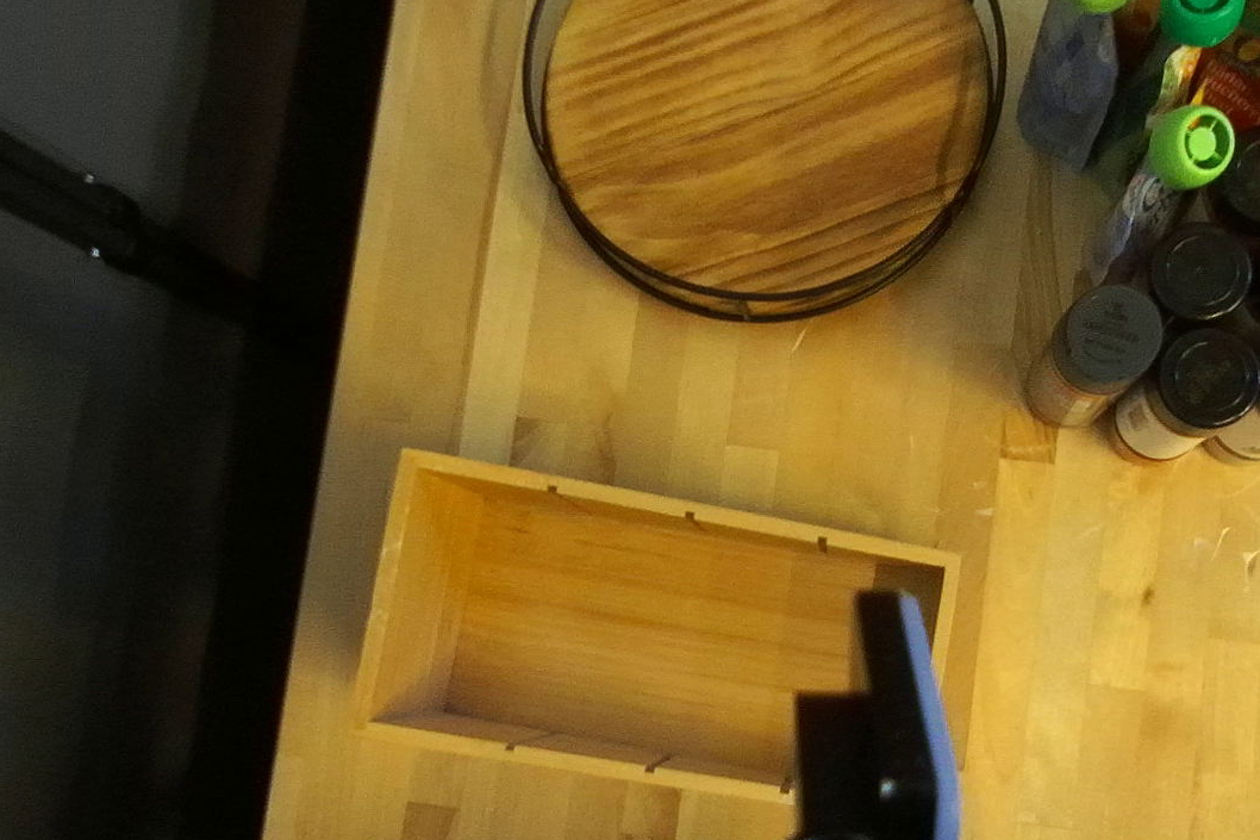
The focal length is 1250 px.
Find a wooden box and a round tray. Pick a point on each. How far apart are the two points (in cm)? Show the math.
Wooden box: pixel (610, 622), depth ≈ 63.9 cm
Round tray: pixel (761, 60), depth ≈ 64.2 cm
Difference across the image ≈ 29.9 cm
Depth difference = 64.2 - 63.9 = 0.3 cm
Distance = √(difference across the image² + depth difference²) = √(29.9² + 0.3²) = 29.9 cm
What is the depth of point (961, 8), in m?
0.64
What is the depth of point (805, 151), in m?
0.64
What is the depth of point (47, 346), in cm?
67.3
